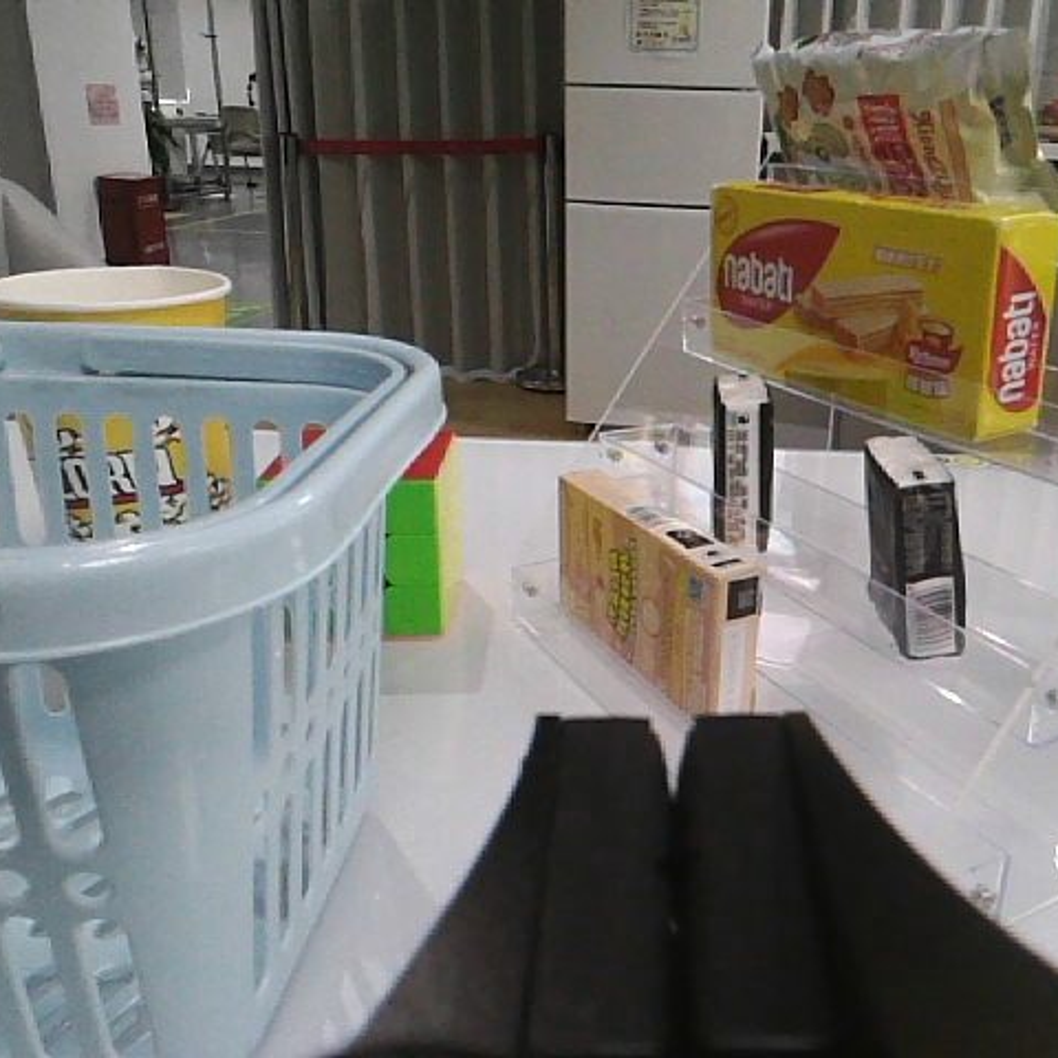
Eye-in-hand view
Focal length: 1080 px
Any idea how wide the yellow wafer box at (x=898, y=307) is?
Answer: 9.2 cm
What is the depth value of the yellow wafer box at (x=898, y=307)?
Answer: 46.3 cm
